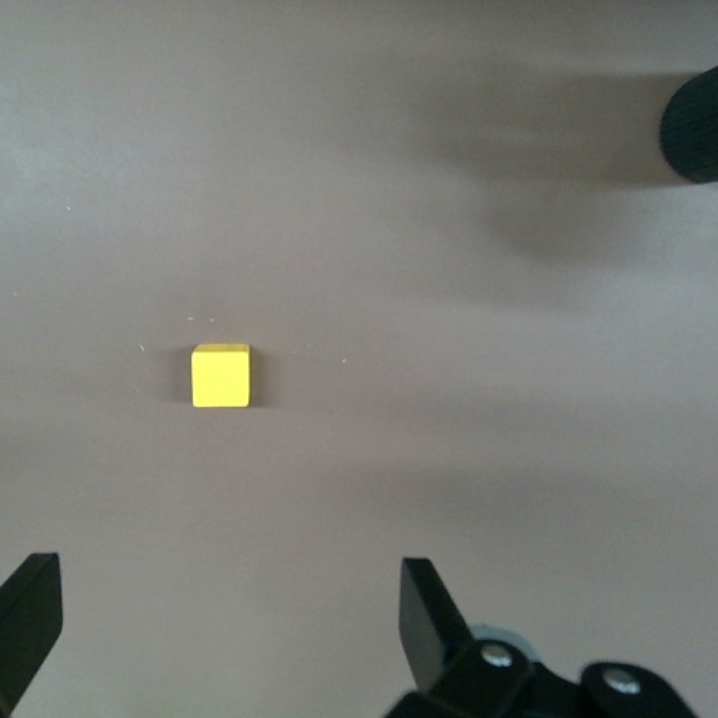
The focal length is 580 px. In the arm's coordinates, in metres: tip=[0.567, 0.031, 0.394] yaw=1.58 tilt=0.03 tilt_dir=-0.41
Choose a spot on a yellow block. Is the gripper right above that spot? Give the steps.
Yellow block: at (222, 376)
Going straight down, the gripper lands at: (264, 363)
Gap right in the picture ≈ -0.036 m
Gap up in the picture ≈ -0.004 m
Picture right, in the arm's axes = (cos(yaw), sin(yaw)) = (cos(1.58), sin(1.58)) = (-0.009, 1.000)
Picture up, in the arm's axes = (-sin(yaw), cos(yaw)) = (-1.000, -0.009)
Move = gap right * picture right + gap up * picture up = -0.036 * (-0.009, 1.000) + (-0.004) * (-1.000, -0.009) = (0.004, -0.036) m
New position = tip + move = (0.567, 0.031) + (0.004, -0.036) = (0.571, -0.005) m
Length of the move = sqrt(0.004^2 + (-0.036)^2) = 0.036 m
Lined up (within 0.02 m)? 0.036 >= 0.02, so no
